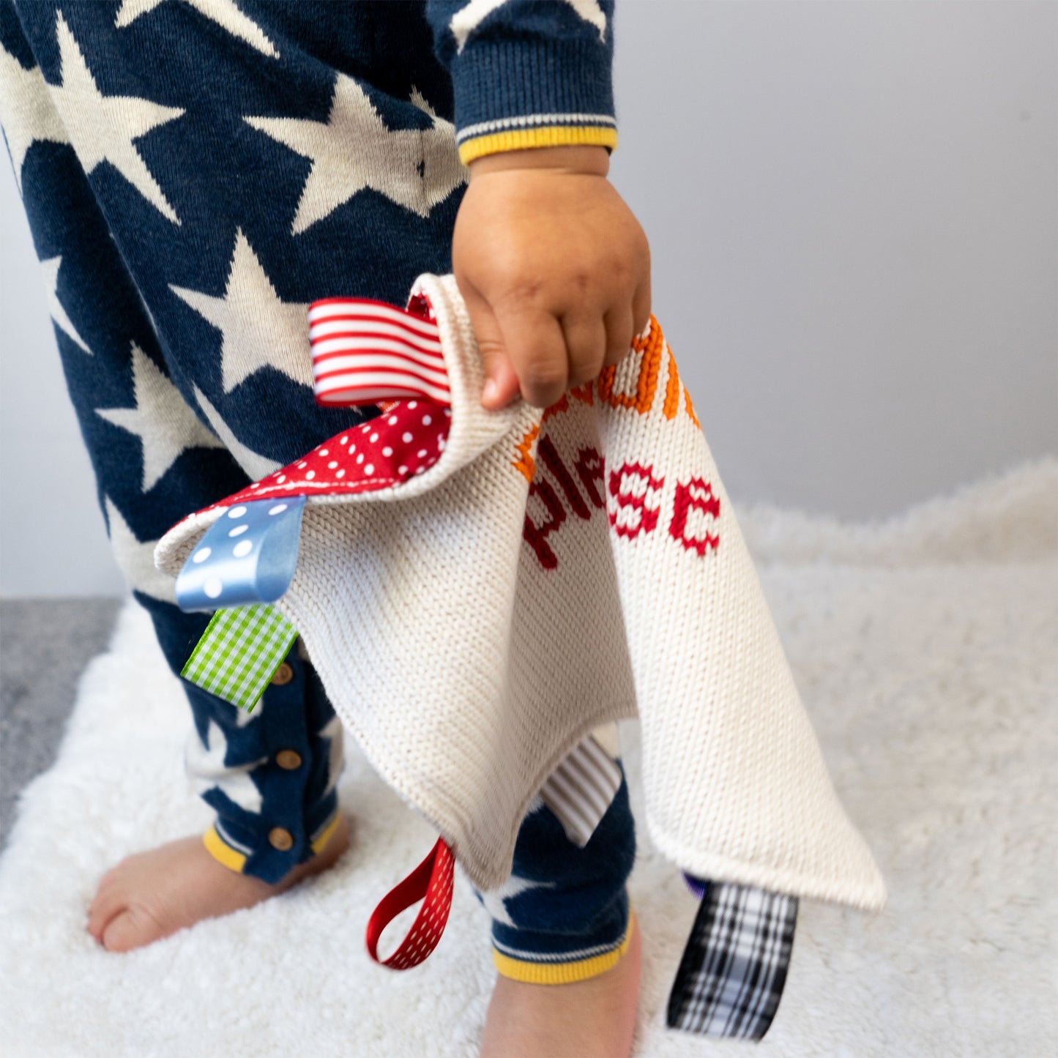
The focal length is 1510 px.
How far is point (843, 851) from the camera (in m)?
0.534
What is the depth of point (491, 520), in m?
0.535
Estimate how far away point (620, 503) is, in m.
0.544
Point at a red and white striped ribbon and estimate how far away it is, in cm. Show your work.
Position in the image: (373, 354)
Edge pixels: (309, 334), (446, 375)
Apparent size = sqrt((446 - 309)^2 + (375 - 334)^2) = 143 px
True size ≈ 4.8 cm
Distance = focal length * true size / apparent size = 1510 * 4.8 / 143 = 50.7 cm
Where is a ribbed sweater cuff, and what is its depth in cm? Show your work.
Position in the image: (532, 97)
Edge pixels: (456, 100), (613, 90)
Apparent size = sqrt((613 - 456)^2 + (100 - 90)^2) = 157 px
True size ≈ 5.5 cm
Distance = focal length * true size / apparent size = 1510 * 5.5 / 157 = 52.9 cm
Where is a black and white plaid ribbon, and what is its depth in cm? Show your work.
Position in the image: (734, 962)
Edge pixels: (708, 1034), (758, 889)
Apparent size = sqrt((758 - 708)^2 + (1034 - 889)^2) = 153 px
True size ≈ 5.2 cm
Distance = focal length * true size / apparent size = 1510 * 5.2 / 153 = 51.3 cm
